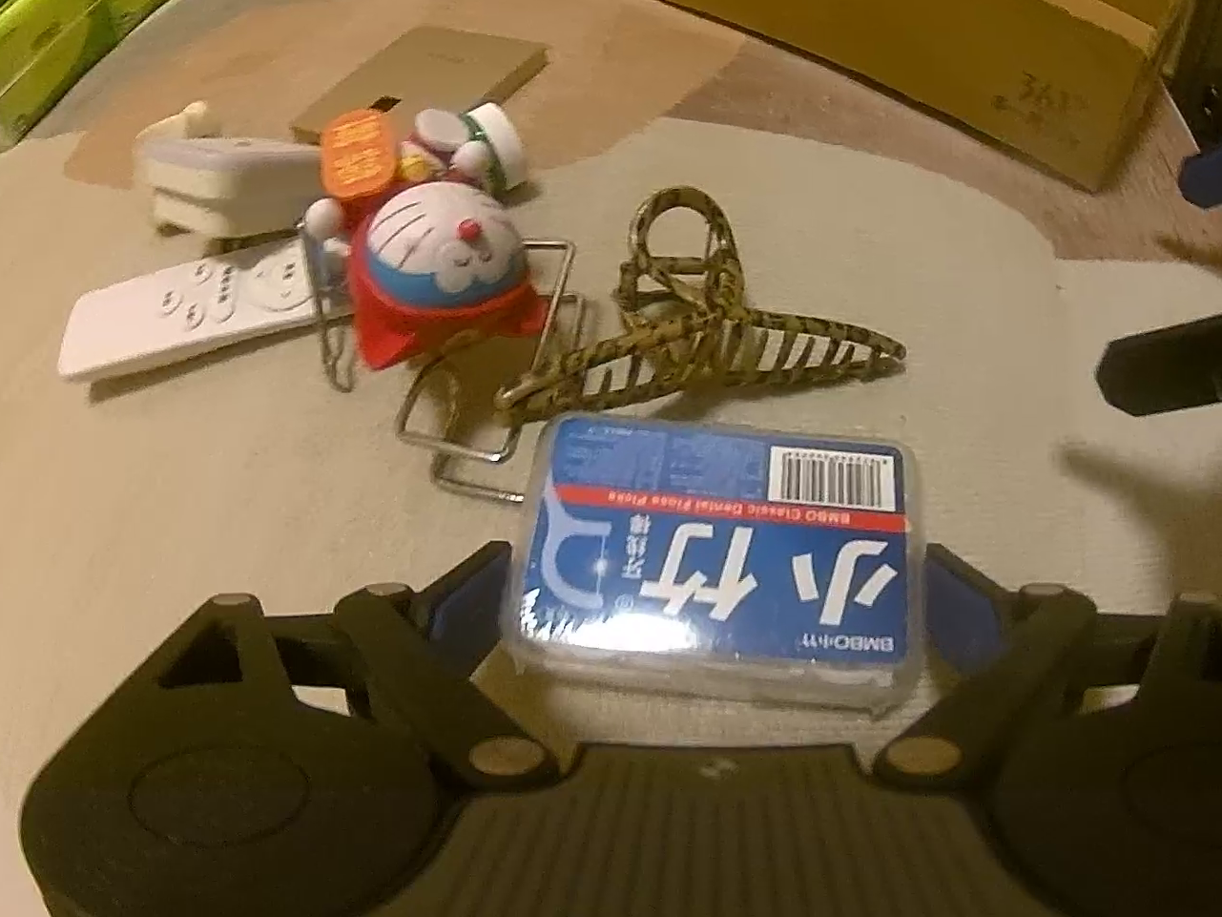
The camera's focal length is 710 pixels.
<question>Can u tell how long the blue label is
(Unit: centimeters)</question>
<answer>approx. 7.4 cm</answer>
<question>Estimate how far from the lens the blue label is. (Unit: centimeters)</question>
<answer>approx. 13.7 cm</answer>
